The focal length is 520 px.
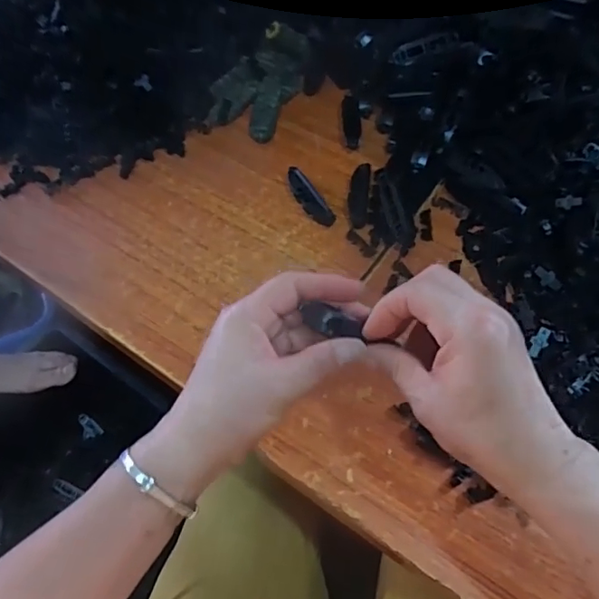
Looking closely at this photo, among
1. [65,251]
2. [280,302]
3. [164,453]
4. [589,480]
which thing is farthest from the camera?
[65,251]

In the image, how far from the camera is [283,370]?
11.88 inches

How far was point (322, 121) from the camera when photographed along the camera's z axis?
0.61 m

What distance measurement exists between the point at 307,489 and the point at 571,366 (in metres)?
0.23

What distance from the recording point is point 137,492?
282mm

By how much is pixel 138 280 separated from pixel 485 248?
330 millimetres

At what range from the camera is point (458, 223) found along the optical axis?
52.1 centimetres

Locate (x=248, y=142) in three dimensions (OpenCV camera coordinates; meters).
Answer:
(-0.058, -0.177, 0.592)

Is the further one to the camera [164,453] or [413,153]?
[413,153]

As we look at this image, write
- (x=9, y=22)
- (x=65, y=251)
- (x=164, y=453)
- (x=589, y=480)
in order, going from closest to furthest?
1. (x=589, y=480)
2. (x=164, y=453)
3. (x=65, y=251)
4. (x=9, y=22)

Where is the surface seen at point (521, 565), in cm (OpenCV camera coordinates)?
(15.4, 18.5, 36.3)

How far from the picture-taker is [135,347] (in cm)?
45.4

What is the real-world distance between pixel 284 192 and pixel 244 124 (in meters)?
0.12

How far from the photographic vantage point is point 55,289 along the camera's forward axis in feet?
1.57

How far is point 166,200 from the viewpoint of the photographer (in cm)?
54.3

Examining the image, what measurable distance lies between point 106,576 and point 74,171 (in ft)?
1.39

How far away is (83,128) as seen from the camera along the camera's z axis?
572mm

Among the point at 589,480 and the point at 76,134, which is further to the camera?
the point at 76,134

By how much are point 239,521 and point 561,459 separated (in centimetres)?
32.5

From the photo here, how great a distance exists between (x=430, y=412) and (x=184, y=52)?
507mm

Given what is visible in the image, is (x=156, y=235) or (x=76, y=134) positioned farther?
(x=76, y=134)

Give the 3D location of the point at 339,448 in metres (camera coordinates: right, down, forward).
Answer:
(0.031, 0.116, 0.408)

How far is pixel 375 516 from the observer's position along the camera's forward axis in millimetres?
379
